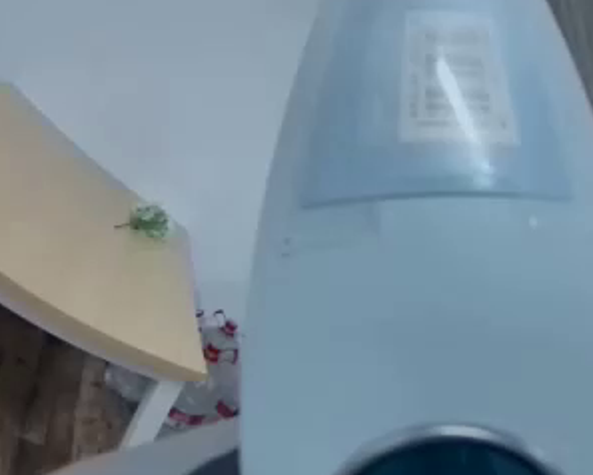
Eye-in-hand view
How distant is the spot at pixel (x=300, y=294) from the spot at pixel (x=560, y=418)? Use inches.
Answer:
2.5 in
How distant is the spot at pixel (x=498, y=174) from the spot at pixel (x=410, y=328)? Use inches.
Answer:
1.8 in
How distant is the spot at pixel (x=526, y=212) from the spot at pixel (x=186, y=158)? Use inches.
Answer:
65.2 in
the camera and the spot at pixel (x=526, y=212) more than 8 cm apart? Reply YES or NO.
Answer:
NO
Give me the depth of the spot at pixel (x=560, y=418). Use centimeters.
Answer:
3.8 cm
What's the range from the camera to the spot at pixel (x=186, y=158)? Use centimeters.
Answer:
155.7 cm
